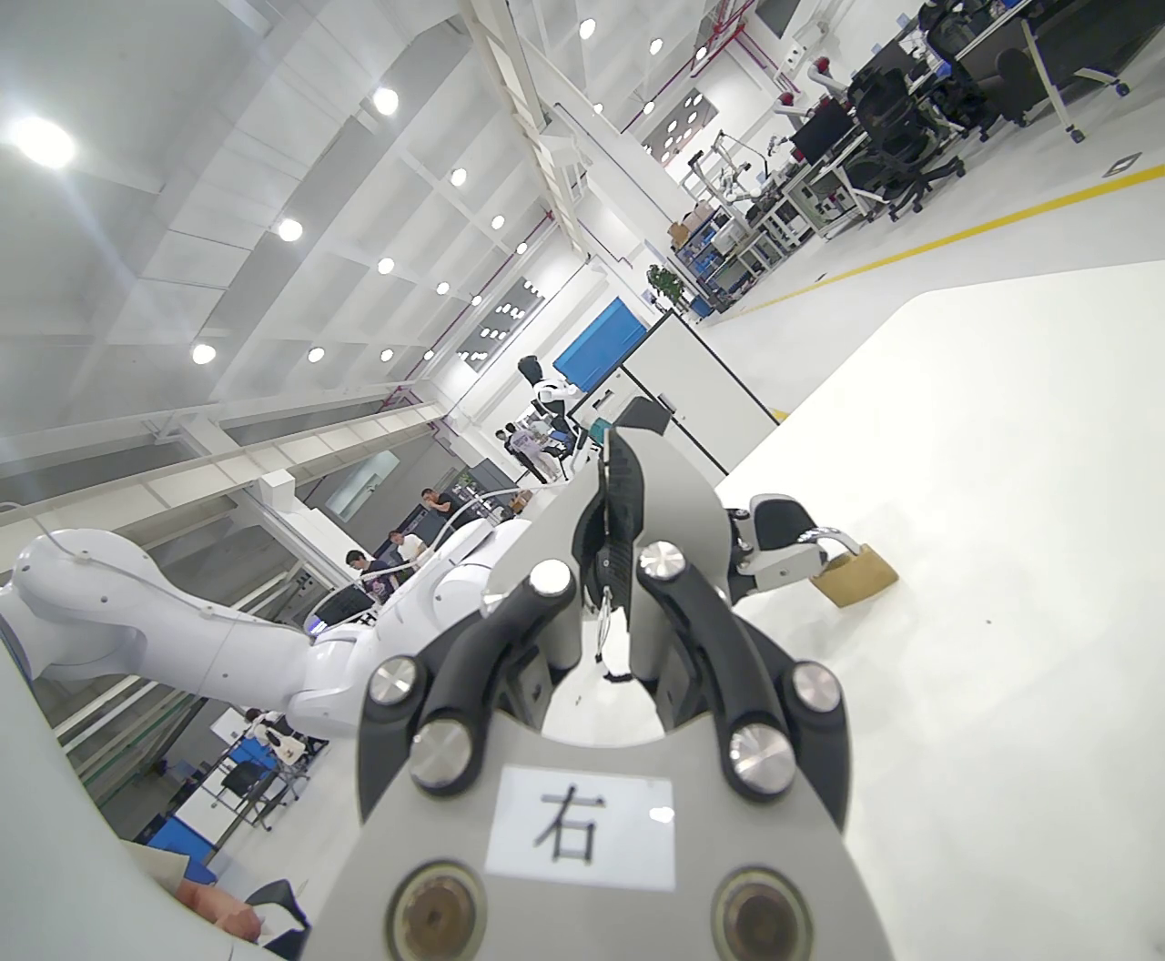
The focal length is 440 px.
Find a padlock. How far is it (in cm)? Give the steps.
Position in the image: (856, 573)
Endpoints: (819, 588), (862, 544)
Size in the image = sqrt((862 - 819)**2 + (588 - 544)**2) = 62 px
True size ~ 4.1 cm
Distance from the camera = focal length * true size / size in the image = 440 * 4.1 / 62 = 29.1 cm
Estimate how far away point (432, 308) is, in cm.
573.1
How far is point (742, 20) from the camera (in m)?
5.17
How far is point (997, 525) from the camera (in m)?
0.25
